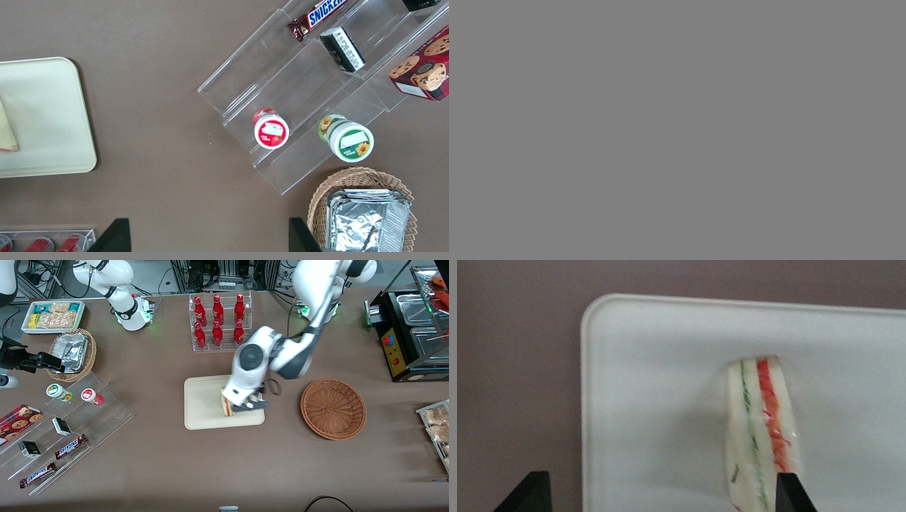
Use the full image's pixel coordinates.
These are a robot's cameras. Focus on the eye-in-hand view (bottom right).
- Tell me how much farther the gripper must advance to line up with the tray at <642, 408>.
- 8.1 inches.
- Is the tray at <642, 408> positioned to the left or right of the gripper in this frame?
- Left.
